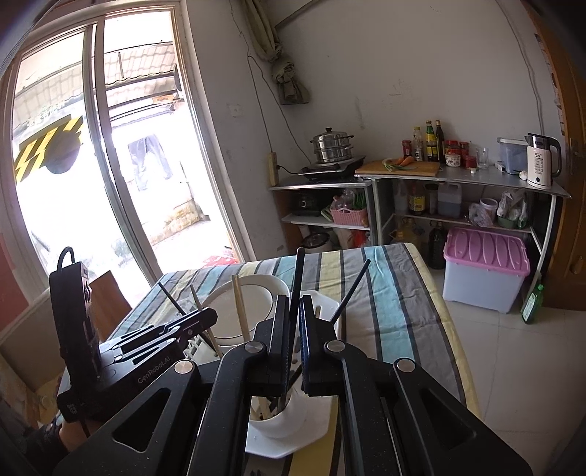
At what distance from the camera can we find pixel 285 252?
5.911ft

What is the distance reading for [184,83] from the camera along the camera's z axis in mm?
1062

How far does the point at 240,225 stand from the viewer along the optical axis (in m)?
1.509

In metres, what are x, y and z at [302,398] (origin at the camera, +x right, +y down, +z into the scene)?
(0.014, 0.180, 0.221)

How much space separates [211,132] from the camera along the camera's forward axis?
122.1 cm

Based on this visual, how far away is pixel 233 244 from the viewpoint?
1619 millimetres

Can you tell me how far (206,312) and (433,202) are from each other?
1.421 metres

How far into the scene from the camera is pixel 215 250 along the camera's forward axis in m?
2.436

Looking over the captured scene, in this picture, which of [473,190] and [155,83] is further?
[155,83]

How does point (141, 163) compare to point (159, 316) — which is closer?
point (159, 316)

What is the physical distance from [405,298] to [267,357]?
1.139 ft

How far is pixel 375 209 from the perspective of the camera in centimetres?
118.1

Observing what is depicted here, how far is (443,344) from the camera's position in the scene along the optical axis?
0.246 metres

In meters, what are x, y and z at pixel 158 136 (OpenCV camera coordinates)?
(-1.829, -1.517, 2.456)

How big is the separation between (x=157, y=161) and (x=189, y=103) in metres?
1.671

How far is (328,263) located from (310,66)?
5.330ft

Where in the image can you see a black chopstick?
(299, 278)

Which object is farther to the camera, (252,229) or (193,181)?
(193,181)
